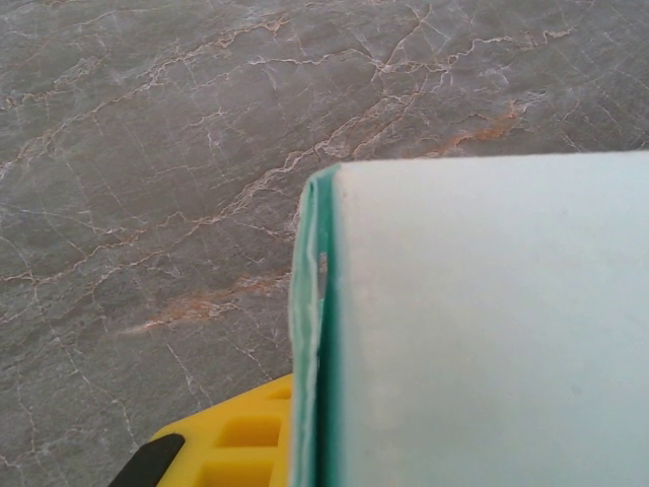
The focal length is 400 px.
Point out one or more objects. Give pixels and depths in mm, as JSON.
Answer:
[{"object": "veined table", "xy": [152, 152], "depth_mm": 157}]

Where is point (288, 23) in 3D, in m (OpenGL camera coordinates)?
(-0.014, 0.101, -0.182)

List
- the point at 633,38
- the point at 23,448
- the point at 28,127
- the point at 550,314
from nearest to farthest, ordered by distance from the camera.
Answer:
1. the point at 550,314
2. the point at 23,448
3. the point at 28,127
4. the point at 633,38

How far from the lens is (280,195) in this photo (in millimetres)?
153

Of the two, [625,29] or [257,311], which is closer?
[257,311]

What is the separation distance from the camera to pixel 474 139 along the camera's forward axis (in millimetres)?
164

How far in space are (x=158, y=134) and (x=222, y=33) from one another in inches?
2.27

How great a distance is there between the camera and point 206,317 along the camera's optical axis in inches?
5.39

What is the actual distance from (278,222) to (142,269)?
0.051 meters

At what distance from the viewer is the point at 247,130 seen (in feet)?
0.532

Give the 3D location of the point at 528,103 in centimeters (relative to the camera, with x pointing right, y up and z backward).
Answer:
(9.0, 6.1, -17.1)

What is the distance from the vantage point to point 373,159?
159 mm

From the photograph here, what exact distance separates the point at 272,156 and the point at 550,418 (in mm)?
140

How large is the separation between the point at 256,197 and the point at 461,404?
0.128 metres

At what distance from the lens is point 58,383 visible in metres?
0.128

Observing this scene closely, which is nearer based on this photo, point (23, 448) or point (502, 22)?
point (23, 448)

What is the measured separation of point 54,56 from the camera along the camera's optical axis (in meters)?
0.172

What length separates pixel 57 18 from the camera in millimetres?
179
